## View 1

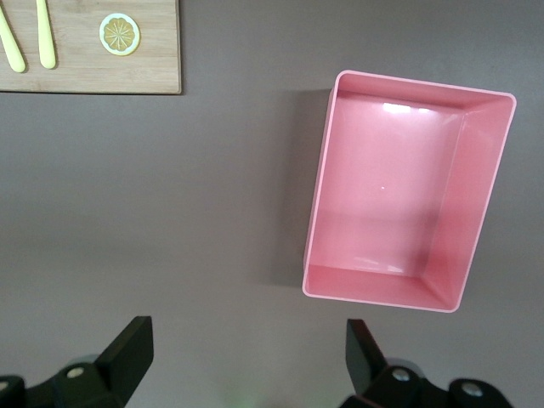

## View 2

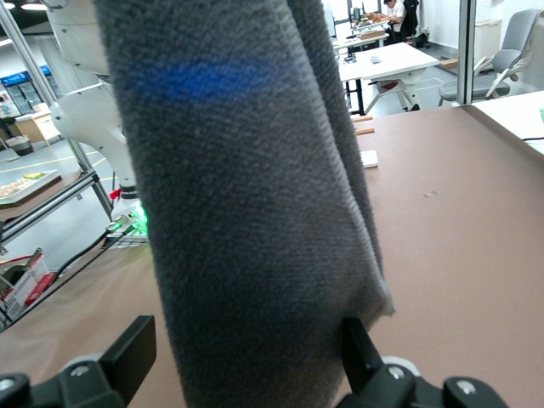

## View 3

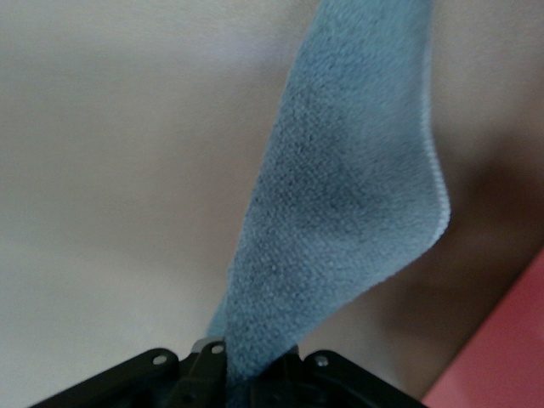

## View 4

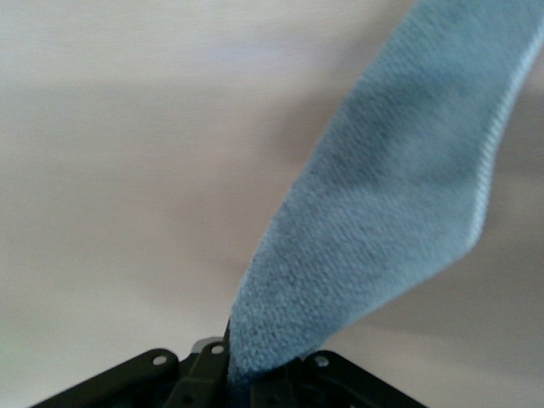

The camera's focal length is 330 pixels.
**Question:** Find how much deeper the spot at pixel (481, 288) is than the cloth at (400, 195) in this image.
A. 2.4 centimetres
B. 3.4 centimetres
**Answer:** B

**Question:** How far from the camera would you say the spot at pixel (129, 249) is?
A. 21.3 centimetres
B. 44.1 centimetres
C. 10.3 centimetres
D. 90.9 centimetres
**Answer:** A

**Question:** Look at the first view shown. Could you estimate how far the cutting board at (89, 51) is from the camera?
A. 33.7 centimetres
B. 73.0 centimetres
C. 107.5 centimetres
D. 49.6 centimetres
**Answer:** D

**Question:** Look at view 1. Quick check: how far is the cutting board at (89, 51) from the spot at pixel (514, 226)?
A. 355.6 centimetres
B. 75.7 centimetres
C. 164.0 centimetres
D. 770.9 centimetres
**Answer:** B

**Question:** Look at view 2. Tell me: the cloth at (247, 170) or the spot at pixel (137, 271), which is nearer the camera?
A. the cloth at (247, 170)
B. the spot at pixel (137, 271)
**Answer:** A

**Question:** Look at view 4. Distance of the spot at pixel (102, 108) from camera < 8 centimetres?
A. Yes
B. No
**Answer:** B

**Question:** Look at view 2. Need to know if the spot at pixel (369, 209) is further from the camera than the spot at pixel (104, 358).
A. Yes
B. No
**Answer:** A

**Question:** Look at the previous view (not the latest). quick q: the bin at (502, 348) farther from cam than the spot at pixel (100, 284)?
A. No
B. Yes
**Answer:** A

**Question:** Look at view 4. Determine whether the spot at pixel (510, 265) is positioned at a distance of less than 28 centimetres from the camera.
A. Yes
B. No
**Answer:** A

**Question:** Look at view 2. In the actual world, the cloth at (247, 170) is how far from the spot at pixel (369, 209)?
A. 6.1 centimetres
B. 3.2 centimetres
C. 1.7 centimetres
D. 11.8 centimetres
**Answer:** A

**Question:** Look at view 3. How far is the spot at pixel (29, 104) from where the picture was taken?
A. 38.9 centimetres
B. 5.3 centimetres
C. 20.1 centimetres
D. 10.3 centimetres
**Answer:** C

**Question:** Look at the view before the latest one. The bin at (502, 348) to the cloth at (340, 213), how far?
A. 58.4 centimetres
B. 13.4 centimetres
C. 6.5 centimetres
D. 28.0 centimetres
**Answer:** B

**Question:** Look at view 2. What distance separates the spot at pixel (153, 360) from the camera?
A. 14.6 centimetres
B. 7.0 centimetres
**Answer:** A

